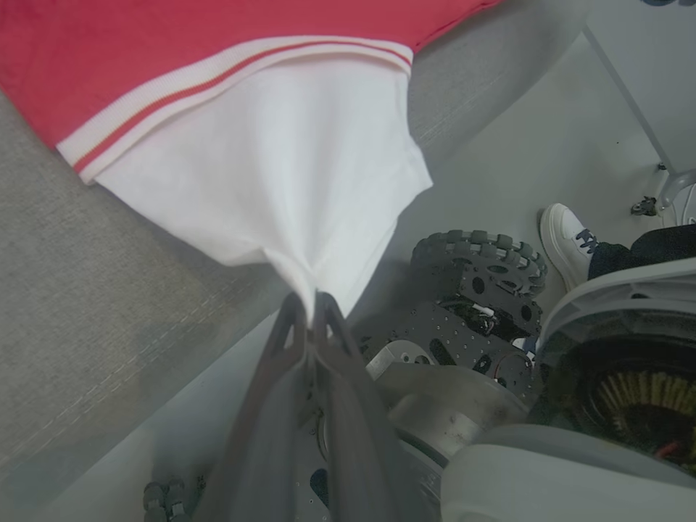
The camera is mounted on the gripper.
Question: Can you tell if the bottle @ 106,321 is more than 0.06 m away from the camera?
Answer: There isn't a bottle in this view.

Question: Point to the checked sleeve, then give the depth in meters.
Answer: I can't spot any checked sleeve.

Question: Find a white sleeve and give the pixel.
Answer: 280,175

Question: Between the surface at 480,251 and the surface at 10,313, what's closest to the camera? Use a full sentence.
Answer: When the surface at 480,251 and the surface at 10,313 are compared by distance to the camera, the closer is the surface at 10,313.

